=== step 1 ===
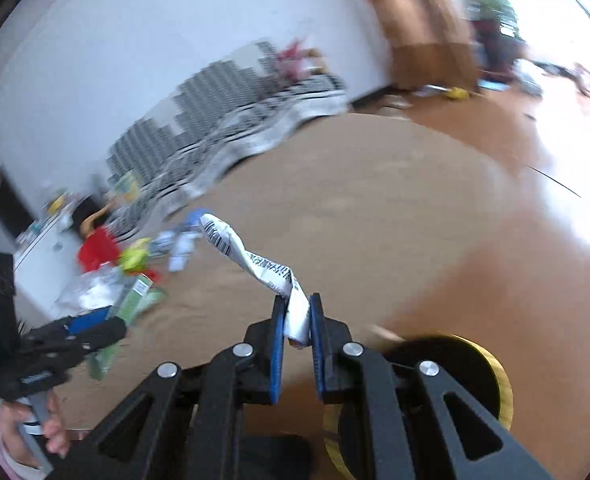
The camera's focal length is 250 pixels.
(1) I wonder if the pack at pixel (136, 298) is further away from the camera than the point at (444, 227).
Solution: No.
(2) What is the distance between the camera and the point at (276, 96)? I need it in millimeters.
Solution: 1119
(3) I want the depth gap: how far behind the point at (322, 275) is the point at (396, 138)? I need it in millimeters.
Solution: 113
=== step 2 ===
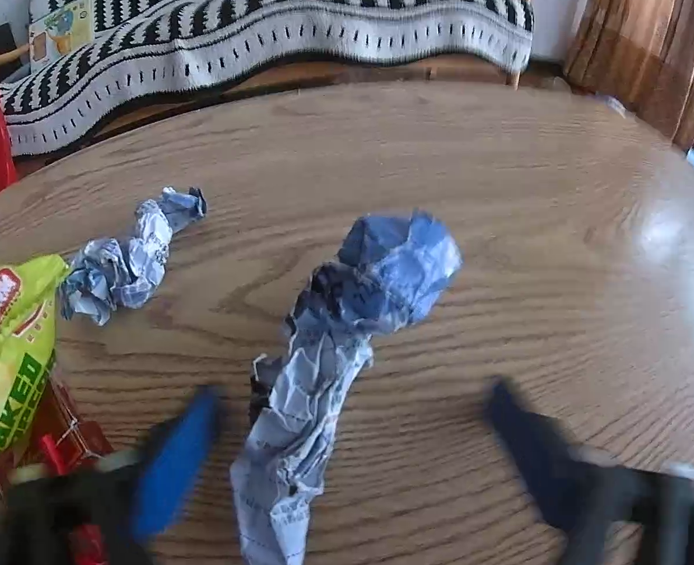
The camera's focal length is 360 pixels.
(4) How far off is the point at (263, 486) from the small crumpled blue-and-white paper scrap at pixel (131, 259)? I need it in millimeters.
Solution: 100
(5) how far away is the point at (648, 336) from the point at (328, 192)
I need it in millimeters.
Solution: 184
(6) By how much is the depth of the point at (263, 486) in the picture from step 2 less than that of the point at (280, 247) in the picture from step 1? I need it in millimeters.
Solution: 203
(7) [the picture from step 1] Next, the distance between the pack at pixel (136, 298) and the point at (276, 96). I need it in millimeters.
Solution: 1239
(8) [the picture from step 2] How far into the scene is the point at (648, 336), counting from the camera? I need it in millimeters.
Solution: 128
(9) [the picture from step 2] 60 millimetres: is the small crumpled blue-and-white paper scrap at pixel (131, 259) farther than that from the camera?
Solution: Yes.
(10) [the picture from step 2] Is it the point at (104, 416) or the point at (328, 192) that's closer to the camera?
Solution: point at (104, 416)
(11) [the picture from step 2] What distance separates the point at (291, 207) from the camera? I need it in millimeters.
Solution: 182
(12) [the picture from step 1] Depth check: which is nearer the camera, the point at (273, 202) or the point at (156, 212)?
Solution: point at (273, 202)
